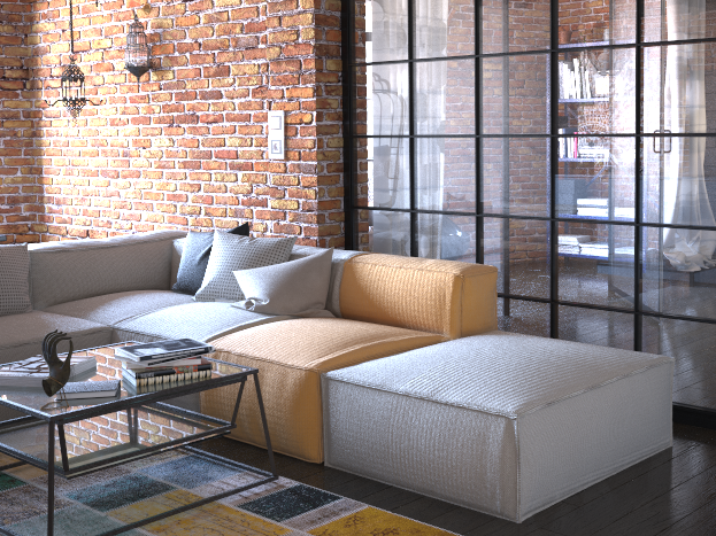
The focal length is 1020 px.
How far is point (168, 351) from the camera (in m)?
3.393
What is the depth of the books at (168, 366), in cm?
340.2
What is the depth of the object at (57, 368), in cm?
302.7
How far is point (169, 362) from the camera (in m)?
3.409
